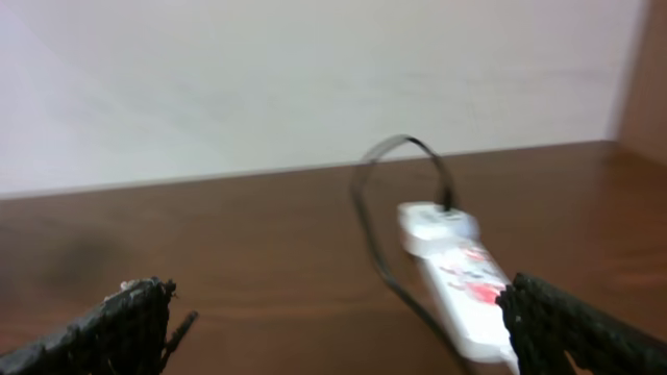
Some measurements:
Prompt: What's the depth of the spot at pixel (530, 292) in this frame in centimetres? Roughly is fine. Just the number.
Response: 8

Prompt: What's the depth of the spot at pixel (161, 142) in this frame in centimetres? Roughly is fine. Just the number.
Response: 60

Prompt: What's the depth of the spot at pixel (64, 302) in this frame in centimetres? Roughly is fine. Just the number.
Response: 37

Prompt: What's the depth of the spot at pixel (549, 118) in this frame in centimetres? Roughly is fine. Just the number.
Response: 63

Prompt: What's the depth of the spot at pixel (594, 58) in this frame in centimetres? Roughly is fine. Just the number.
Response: 58

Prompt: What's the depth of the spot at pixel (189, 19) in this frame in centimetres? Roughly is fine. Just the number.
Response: 52

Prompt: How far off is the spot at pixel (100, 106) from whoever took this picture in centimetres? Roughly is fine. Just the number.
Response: 57

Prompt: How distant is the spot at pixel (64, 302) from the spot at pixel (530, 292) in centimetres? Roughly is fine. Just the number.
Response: 47

